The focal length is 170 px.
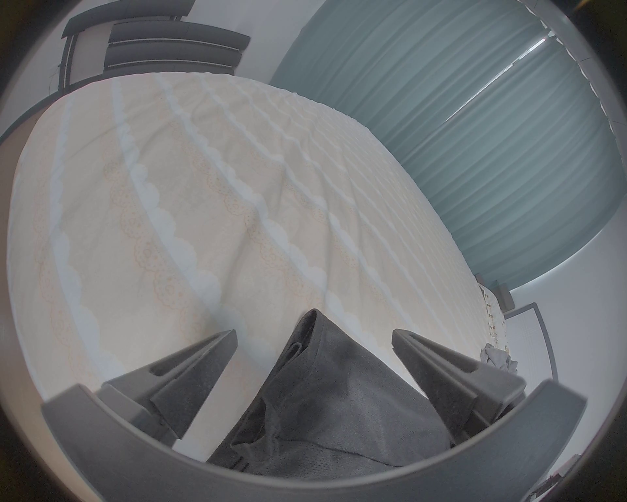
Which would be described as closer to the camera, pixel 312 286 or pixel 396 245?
pixel 312 286

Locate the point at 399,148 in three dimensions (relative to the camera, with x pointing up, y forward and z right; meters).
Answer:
(0.835, 1.167, 0.717)

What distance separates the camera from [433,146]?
101.5 cm

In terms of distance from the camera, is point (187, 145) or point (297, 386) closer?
point (297, 386)

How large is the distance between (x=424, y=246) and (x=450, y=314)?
18.3 cm

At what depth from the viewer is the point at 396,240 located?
0.974 feet

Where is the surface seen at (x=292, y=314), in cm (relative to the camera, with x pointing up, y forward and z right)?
(-4.8, 12.3, -1.5)

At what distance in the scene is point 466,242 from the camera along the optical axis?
117.5cm

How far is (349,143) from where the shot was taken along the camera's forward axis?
17.48 inches

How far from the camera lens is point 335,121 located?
524mm

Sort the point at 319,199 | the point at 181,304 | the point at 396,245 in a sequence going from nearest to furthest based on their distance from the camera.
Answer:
1. the point at 181,304
2. the point at 319,199
3. the point at 396,245

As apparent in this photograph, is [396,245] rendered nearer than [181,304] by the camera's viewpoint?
No

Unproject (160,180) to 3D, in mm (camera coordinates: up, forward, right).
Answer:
(57, 103, -122)

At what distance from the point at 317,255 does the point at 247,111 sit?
259 mm

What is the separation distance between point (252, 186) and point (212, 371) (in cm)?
15.1

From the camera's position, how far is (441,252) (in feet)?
1.671

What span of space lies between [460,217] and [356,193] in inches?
57.14

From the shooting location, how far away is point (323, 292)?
0.147 meters

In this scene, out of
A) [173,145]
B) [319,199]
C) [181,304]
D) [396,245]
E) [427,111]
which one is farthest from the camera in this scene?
[427,111]

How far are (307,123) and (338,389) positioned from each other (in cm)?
45.8

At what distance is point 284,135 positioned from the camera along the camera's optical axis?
0.241 metres

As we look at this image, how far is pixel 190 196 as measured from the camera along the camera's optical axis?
0.375 feet

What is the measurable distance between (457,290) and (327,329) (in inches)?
22.85
